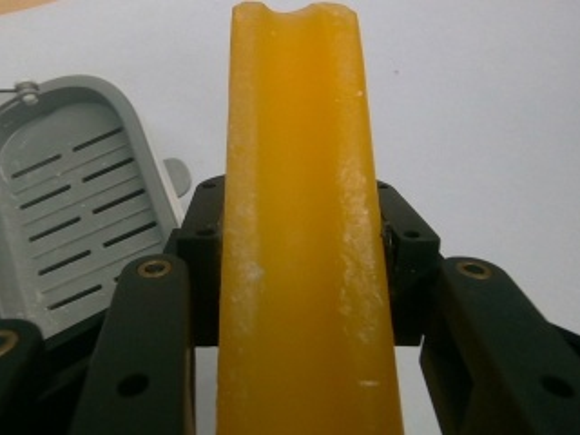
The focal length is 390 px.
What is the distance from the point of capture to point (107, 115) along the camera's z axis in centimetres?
18.0

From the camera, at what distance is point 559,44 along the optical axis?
0.324 m

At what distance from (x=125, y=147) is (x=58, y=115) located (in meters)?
0.039

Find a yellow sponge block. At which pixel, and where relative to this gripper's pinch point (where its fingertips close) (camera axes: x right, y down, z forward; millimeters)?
(299,225), offset (4, 6, -30)

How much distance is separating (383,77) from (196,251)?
0.237 meters

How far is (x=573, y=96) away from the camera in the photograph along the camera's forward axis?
0.310 m

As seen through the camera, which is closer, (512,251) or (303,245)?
(303,245)

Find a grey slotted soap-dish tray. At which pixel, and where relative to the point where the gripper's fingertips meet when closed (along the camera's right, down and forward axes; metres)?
(49, 212), offset (-0.108, 0.002, 0.064)

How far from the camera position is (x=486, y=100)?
291mm

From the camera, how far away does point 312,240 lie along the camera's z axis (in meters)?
0.076

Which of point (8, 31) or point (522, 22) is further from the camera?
point (522, 22)

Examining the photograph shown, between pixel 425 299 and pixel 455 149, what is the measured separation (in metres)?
0.215

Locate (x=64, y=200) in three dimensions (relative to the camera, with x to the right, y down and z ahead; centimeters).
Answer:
(-10.3, -0.8, 17.3)

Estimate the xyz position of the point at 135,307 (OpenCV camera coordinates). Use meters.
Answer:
(-0.026, 0.015, 0.065)

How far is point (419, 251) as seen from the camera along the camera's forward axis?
3.20 inches

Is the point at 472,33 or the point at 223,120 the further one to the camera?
the point at 472,33

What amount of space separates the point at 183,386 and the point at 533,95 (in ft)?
1.106

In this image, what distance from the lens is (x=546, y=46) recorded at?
32.1cm

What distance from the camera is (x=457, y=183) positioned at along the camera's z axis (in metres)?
0.264
